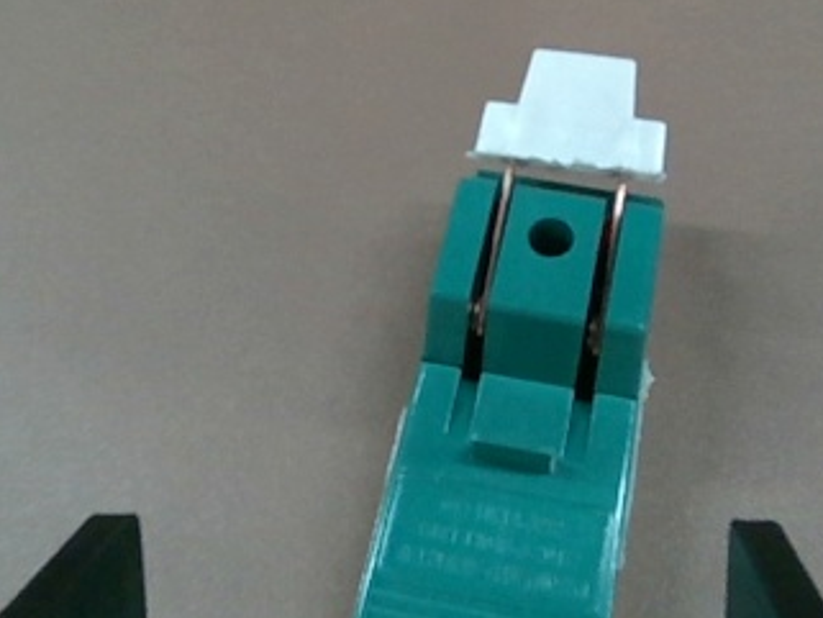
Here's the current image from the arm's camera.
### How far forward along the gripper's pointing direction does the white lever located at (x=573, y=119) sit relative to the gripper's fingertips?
44 millimeters

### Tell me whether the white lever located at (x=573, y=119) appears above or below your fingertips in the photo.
above

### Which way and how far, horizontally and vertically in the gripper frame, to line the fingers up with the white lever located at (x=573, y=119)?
right 25 millimeters, up 75 millimeters

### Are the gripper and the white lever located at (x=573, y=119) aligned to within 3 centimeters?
no

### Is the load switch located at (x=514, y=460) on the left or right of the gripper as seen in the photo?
right

